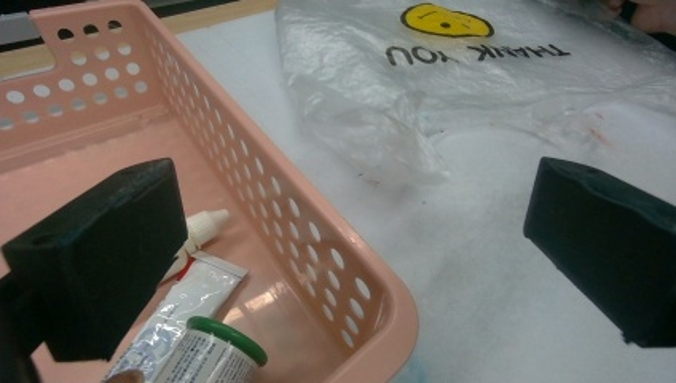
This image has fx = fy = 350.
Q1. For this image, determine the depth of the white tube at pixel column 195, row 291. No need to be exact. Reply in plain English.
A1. From the lens, the white tube at pixel column 195, row 291 is about 18 cm away.

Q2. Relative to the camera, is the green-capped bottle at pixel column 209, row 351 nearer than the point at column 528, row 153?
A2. Yes.

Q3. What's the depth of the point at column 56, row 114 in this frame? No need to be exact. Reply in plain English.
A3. From the viewpoint of this photo, the point at column 56, row 114 is 25 cm away.

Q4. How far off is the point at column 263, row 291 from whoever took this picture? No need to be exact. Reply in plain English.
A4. From the viewpoint of this photo, the point at column 263, row 291 is 19 cm away.

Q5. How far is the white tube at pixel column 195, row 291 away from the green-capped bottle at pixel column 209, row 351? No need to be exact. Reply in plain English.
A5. The white tube at pixel column 195, row 291 and the green-capped bottle at pixel column 209, row 351 are 5 cm apart.

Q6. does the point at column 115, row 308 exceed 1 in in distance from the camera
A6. Yes.

